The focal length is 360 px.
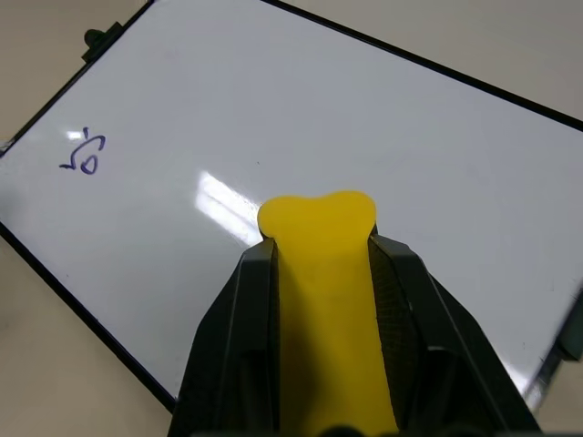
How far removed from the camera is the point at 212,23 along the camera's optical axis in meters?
0.224

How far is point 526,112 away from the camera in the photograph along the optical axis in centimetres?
17.1

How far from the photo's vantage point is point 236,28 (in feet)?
0.719

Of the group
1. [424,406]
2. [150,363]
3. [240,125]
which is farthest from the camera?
[240,125]

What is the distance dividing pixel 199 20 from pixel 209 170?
110 mm

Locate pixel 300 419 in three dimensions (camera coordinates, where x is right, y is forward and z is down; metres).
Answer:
(0.003, 0.084, 0.047)

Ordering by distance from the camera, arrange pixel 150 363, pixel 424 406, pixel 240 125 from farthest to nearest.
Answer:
pixel 240 125, pixel 150 363, pixel 424 406

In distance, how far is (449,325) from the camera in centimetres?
6.4

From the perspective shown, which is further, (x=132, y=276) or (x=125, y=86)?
(x=125, y=86)

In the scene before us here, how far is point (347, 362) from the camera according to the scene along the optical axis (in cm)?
8.6

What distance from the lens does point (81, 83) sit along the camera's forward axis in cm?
22.1

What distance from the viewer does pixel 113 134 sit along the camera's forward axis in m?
0.203

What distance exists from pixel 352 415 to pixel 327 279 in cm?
3.2

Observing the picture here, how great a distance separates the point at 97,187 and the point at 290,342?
0.498ft

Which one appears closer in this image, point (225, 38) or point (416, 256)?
point (416, 256)

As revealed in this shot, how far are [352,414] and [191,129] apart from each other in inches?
6.42

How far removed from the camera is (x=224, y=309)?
0.069m

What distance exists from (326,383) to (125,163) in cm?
16.2

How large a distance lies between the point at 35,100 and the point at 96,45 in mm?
52

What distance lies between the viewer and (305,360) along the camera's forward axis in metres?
0.089

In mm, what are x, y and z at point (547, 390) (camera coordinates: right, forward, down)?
(97, 133, 64)

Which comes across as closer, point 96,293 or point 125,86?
point 96,293

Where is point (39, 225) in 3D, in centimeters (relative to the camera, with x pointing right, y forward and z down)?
(-13.1, 18.8, 0.4)
